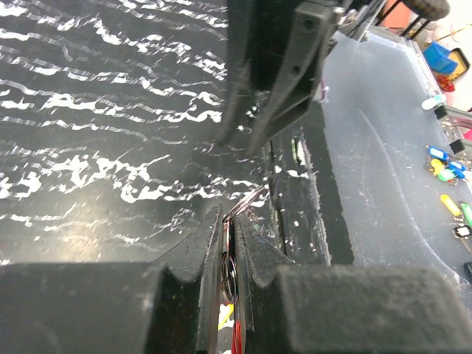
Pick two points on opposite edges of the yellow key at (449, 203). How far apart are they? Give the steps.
True size ≈ 5.2 cm
Edge pixels: (442, 195), (459, 215)
Size in pixels = sqrt((459 - 442)^2 + (215 - 195)^2) = 26 px
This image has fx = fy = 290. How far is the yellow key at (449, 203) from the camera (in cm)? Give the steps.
Distance = focal length * true size / size in pixels = 290 * 5.2 / 26 = 58.0 cm
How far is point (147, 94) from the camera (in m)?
0.456
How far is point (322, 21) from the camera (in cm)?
19.1
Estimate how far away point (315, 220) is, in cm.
46.2
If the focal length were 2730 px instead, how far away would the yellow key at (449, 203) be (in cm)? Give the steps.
Distance = focal length * true size / size in pixels = 2730 * 5.2 / 26 = 546.0 cm
